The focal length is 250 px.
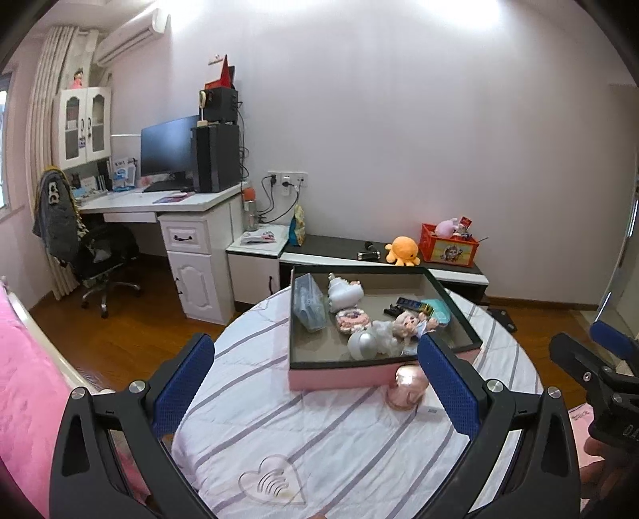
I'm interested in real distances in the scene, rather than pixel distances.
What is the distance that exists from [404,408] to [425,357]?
0.763 ft

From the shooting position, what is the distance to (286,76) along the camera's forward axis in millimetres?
1144

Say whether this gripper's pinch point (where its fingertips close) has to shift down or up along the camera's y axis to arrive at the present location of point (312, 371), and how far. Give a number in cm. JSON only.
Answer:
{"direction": "down", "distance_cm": 9.6}

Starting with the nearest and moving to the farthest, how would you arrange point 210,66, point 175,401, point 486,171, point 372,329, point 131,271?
point 175,401, point 372,329, point 210,66, point 486,171, point 131,271

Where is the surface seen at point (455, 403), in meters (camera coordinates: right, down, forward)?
(0.051, 0.051, 0.068)

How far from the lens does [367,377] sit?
0.29 m

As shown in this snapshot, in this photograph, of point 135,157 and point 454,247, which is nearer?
point 454,247

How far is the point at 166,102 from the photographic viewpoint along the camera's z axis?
1.27 metres

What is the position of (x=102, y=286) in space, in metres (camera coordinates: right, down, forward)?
(-1.577, 0.173, 1.330)

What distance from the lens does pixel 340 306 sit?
406 mm

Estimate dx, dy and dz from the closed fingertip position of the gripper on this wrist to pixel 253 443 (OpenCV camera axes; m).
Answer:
(-0.067, 0.169, 0.086)

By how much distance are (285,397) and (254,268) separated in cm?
108.3

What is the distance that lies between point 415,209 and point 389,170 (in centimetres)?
29.3

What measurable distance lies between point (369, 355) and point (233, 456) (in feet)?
0.73

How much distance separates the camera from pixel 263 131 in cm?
132.4

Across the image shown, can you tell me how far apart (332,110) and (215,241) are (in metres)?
0.97

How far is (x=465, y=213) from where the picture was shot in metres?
1.35

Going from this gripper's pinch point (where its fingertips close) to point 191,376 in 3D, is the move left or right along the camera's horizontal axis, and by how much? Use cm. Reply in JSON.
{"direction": "left", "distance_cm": 4.8}

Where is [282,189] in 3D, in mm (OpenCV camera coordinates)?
(-193, -456, 1466)

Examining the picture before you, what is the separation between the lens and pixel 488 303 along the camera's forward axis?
1.17 meters

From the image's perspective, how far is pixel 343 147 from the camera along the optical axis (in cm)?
131.3

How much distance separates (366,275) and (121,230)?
178.3cm

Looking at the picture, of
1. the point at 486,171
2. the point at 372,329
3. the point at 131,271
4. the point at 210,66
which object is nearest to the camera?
the point at 372,329

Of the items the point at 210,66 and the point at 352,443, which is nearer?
the point at 352,443

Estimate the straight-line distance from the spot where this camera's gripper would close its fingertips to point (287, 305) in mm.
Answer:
331

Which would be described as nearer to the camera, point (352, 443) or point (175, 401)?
point (175, 401)

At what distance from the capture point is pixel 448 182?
1290 millimetres
